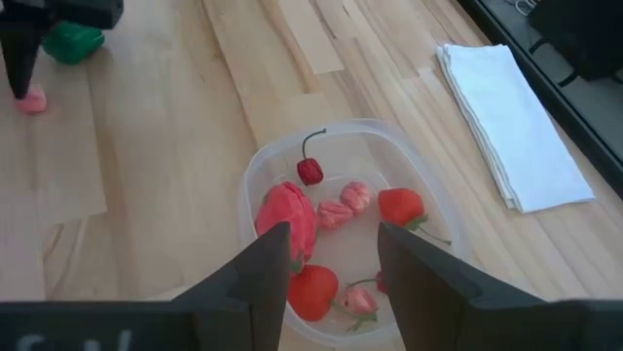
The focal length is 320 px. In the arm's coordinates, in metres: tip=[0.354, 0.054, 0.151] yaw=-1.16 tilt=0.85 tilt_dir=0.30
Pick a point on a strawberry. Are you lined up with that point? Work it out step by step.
Strawberry: pixel (312, 291)
Going straight down, the gripper lands at: (299, 288)
Error right in the image ≈ 0.009 m
Error up in the image ≈ -0.001 m
Image right, in the arm's axes = (cos(yaw), sin(yaw)) = (cos(-1.16), sin(-1.16)) = (0.399, -0.917)
Image up, in the arm's axes = (-sin(yaw), cos(yaw)) = (0.917, 0.399)
Move = error right * image right + error up * image up = 0.009 * (0.399, -0.917) + (-0.001) * (0.917, 0.399) = (0.003, -0.009) m
Target = tip + move = (0.354, 0.054) + (0.003, -0.009) = (0.357, 0.045) m
Length of the move = sqrt(0.003^2 + (-0.009)^2) = 0.009 m
Lined up (within 0.02 m)? 0.009 < 0.02, so yes
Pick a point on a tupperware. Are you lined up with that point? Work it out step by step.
Tupperware: pixel (364, 151)
Going straight down, the gripper lands at: (299, 288)
Error right in the image ≈ 0.069 m
Error up in the image ≈ 0.144 m
Image right, in the arm's axes = (cos(yaw), sin(yaw)) = (cos(-1.16), sin(-1.16)) = (0.399, -0.917)
Image up, in the arm's axes = (-sin(yaw), cos(yaw)) = (0.917, 0.399)
Move = error right * image right + error up * image up = 0.069 * (0.399, -0.917) + 0.144 * (0.917, 0.399) = (0.160, -0.006) m
Target = tip + move = (0.354, 0.054) + (0.160, -0.006) = (0.514, 0.048) m
Length of the move = sqrt(0.160^2 + (-0.006)^2) = 0.160 m
Lined up (within 0.02 m)? 0.160 >= 0.02, so no
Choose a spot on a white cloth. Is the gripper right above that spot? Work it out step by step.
White cloth: pixel (537, 175)
Going straight down, the gripper lands at: (299, 288)
Error right in the image ≈ 0.269 m
Error up in the image ≈ 0.132 m
Image right, in the arm's axes = (cos(yaw), sin(yaw)) = (cos(-1.16), sin(-1.16)) = (0.399, -0.917)
Image up, in the arm's axes = (-sin(yaw), cos(yaw)) = (0.917, 0.399)
Move = error right * image right + error up * image up = 0.269 * (0.399, -0.917) + 0.132 * (0.917, 0.399) = (0.228, -0.194) m
Target = tip + move = (0.354, 0.054) + (0.228, -0.194) = (0.582, -0.140) m
Length of the move = sqrt(0.228^2 + (-0.194)^2) = 0.299 m
Lined up (within 0.02 m)? 0.299 >= 0.02, so no
